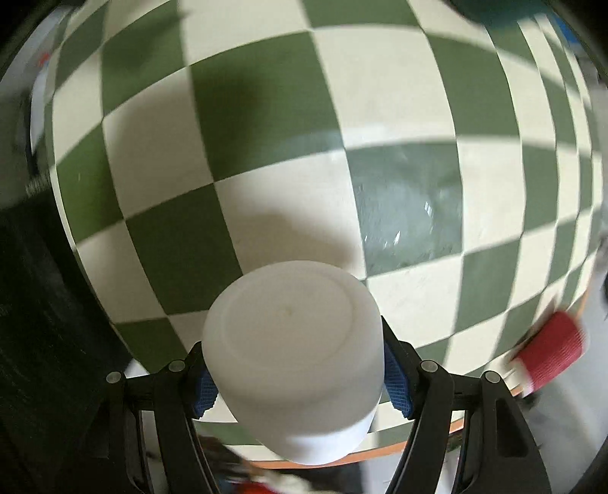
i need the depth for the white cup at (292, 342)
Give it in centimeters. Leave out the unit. 7.6
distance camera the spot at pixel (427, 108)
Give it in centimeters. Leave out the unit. 9.7
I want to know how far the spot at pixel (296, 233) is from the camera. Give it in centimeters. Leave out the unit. 12.7
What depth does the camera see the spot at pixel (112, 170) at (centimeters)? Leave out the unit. 10.7
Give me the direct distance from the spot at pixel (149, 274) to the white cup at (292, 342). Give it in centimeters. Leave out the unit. 12.0
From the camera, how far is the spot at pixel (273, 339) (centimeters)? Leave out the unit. 7.8
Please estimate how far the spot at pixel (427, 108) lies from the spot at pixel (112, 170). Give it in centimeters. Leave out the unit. 19.6
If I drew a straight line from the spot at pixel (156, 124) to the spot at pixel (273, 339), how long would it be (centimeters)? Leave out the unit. 13.0
